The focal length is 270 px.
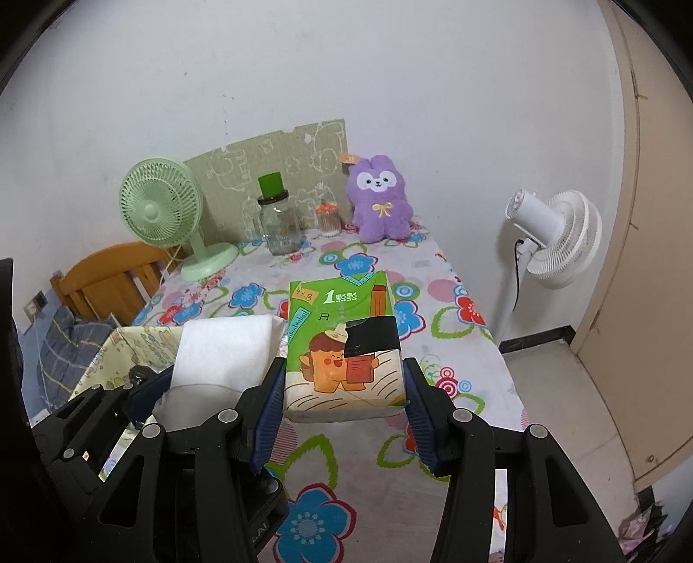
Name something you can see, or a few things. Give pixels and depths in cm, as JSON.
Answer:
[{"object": "green tissue pack", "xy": [344, 342], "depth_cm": 11.3}, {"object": "white standing fan", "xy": [550, 234], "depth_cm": 51.2}, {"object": "towel", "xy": [221, 351], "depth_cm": 13.0}]

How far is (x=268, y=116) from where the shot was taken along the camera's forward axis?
1.747 feet

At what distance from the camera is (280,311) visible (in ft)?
1.426

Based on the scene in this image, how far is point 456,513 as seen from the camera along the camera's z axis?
0.130 feet

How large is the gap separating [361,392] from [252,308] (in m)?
0.393

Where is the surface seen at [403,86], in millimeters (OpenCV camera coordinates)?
(143, -512, 490)

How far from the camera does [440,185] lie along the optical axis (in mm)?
645

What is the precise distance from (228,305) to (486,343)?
0.443 metres

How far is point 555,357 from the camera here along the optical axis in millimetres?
988

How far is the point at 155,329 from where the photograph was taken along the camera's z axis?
0.284 meters

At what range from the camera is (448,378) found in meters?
0.283

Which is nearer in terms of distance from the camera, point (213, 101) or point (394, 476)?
point (394, 476)

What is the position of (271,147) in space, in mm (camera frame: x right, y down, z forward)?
(-183, -377, 582)

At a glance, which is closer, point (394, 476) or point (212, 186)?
point (394, 476)

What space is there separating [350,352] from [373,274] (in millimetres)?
45

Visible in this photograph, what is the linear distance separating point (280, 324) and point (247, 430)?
0.081 metres

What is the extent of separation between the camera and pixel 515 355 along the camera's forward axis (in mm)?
1069

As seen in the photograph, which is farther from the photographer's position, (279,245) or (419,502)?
(279,245)
